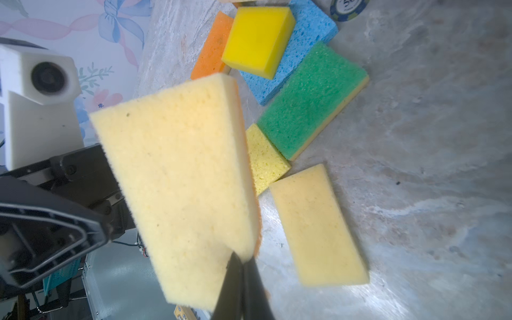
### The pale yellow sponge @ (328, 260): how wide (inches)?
The physical width of the pale yellow sponge @ (328, 260) comes out to 2.7 inches.

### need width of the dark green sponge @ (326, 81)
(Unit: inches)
From the image, the width of the dark green sponge @ (326, 81) is estimated at 2.8 inches.

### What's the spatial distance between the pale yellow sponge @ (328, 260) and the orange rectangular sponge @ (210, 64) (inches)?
The actual distance between the pale yellow sponge @ (328, 260) and the orange rectangular sponge @ (210, 64) is close to 12.5 inches.

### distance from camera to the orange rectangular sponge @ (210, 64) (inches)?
Measured from the camera, the orange rectangular sponge @ (210, 64) is 12.2 inches away.

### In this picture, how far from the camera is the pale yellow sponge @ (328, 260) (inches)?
The depth of the pale yellow sponge @ (328, 260) is 7.6 inches.

